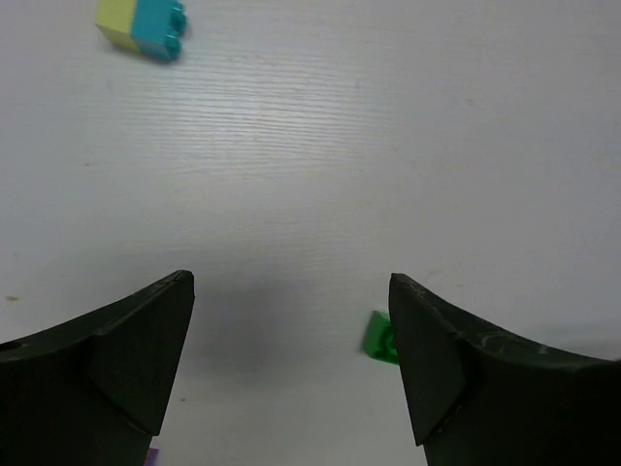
Cutting away the image from the bottom up, is the green brick seen at <378, 345> gone before the pale yellow-green lego seen at <114, 21>?
(1) yes
(2) no
1
From the camera's perspective, should a hand pushing the green brick seen at <378, 345> sideways away from the gripper start on its right or left side?
(1) right
(2) left
2
If the pale yellow-green lego seen at <114, 21> were shoved straight away from the green brick seen at <378, 345>, which way would it slide in the camera's view, right or left?
(1) right
(2) left
2
From the wrist camera's view, which side of the pale yellow-green lego seen at <114, 21> faces toward the gripper: right or left?
(1) right
(2) left
1
